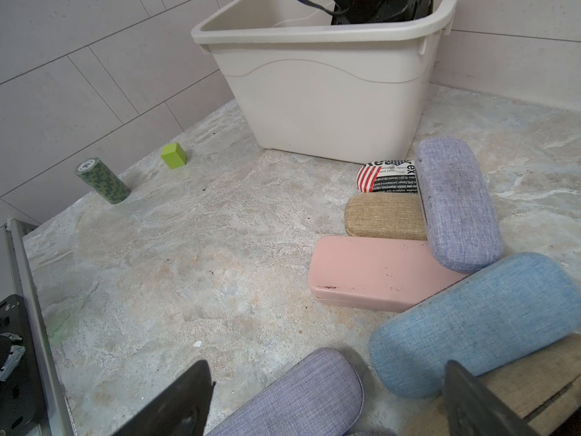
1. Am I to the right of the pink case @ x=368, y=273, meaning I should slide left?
No
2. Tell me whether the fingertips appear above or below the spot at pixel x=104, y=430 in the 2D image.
Above
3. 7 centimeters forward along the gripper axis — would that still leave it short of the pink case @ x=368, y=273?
Yes
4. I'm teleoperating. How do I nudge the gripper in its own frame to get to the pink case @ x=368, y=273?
Right by 4.6 centimeters, down by 6.2 centimeters and forward by 14.7 centimeters
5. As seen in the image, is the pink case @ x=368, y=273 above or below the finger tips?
Above
